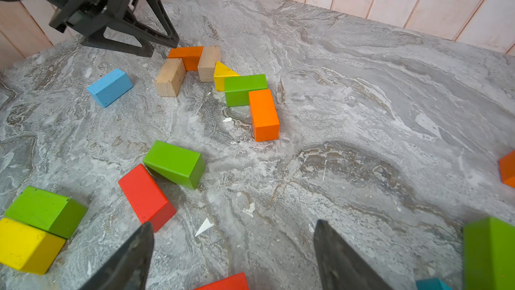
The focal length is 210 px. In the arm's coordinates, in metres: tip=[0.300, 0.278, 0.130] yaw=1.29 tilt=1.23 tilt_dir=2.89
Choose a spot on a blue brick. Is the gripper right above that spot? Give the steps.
Blue brick: pixel (113, 84)
Where the gripper would land: (249, 277)
Error right in the image ≈ -0.205 m
Error up in the image ≈ 0.230 m
Image right, in the arm's axes = (cos(yaw), sin(yaw)) = (cos(1.29), sin(1.29)) = (0.277, 0.961)
Image up, in the arm's axes = (-sin(yaw), cos(yaw)) = (-0.961, 0.277)
Move = error right * image right + error up * image up = -0.205 * (0.277, 0.961) + 0.230 * (-0.961, 0.277) = (-0.278, -0.133) m
Goal = tip + move = (0.300, 0.278) + (-0.278, -0.133) = (0.022, 0.145) m
Length of the move = sqrt((-0.278)^2 + (-0.133)^2) = 0.308 m
Lined up (within 0.02 m)? 0.308 >= 0.02, so no
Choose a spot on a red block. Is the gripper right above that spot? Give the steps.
Red block: pixel (152, 207)
Where the gripper would land: (249, 277)
Error right in the image ≈ -0.089 m
Error up in the image ≈ 0.047 m
Image right, in the arm's axes = (cos(yaw), sin(yaw)) = (cos(1.29), sin(1.29)) = (0.277, 0.961)
Image up, in the arm's axes = (-sin(yaw), cos(yaw)) = (-0.961, 0.277)
Move = error right * image right + error up * image up = -0.089 * (0.277, 0.961) + 0.047 * (-0.961, 0.277) = (-0.070, -0.073) m
Goal = tip + move = (0.300, 0.278) + (-0.070, -0.073) = (0.230, 0.205) m
Length of the move = sqrt((-0.070)^2 + (-0.073)^2) = 0.101 m
Lined up (within 0.02 m)? 0.101 >= 0.02, so no
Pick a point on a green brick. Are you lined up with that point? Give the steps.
Green brick: pixel (54, 213)
Where the gripper would land: (249, 277)
Error right in the image ≈ -0.186 m
Error up in the image ≈ 0.044 m
Image right, in the arm's axes = (cos(yaw), sin(yaw)) = (cos(1.29), sin(1.29)) = (0.277, 0.961)
Image up, in the arm's axes = (-sin(yaw), cos(yaw)) = (-0.961, 0.277)
Move = error right * image right + error up * image up = -0.186 * (0.277, 0.961) + 0.044 * (-0.961, 0.277) = (-0.094, -0.167) m
Goal = tip + move = (0.300, 0.278) + (-0.094, -0.167) = (0.206, 0.111) m
Length of the move = sqrt((-0.094)^2 + (-0.167)^2) = 0.192 m
Lined up (within 0.02 m)? 0.192 >= 0.02, so no
